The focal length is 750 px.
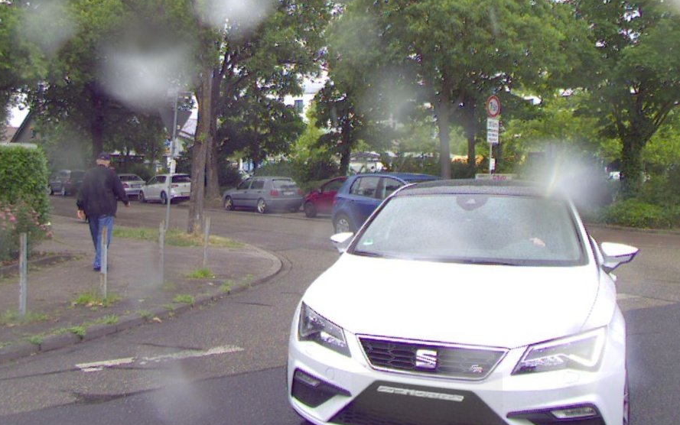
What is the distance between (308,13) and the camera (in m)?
35.9

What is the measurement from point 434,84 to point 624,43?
18.0 ft

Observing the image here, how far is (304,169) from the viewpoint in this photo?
124ft

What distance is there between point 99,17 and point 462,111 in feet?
54.3

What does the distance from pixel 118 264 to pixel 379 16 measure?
11944 millimetres

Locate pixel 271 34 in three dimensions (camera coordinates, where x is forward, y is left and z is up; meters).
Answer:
(28.24, 2.63, 6.48)

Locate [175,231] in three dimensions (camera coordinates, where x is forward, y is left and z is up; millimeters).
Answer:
(15237, 3418, -391)

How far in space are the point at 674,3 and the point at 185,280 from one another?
18.8m

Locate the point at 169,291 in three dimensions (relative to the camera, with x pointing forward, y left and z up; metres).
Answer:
(8.75, 2.03, -0.91)

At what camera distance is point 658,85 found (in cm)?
2402

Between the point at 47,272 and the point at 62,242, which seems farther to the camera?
the point at 62,242

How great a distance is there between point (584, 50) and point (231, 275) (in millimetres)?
15557

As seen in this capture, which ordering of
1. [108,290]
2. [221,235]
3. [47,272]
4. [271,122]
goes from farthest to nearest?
[271,122]
[221,235]
[47,272]
[108,290]

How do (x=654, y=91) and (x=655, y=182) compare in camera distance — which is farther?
(x=655, y=182)

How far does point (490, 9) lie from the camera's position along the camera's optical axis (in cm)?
1894

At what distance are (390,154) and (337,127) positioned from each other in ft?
16.3

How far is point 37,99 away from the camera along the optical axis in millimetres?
42502

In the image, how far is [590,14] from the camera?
2279 centimetres

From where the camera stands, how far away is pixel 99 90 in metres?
45.8

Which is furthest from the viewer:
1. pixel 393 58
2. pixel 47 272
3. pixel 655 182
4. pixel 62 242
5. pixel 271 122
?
pixel 271 122

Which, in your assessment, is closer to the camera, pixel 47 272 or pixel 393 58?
pixel 47 272

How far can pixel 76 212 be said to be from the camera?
34.5ft

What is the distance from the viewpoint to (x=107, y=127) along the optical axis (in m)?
46.4
